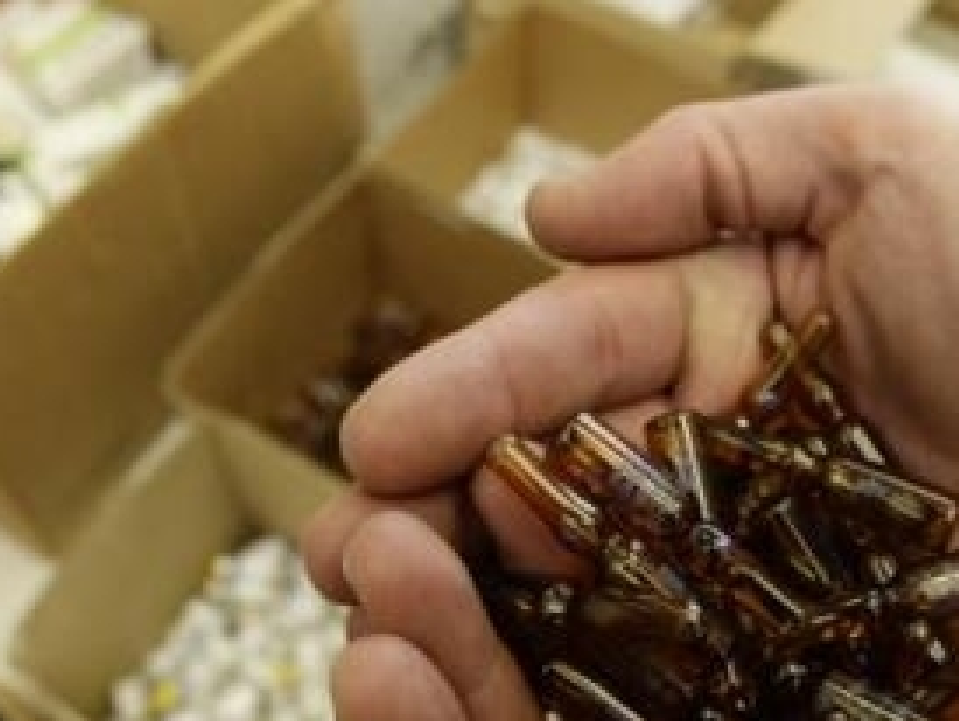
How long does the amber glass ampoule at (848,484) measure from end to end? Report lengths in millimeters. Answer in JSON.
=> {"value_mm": 38}
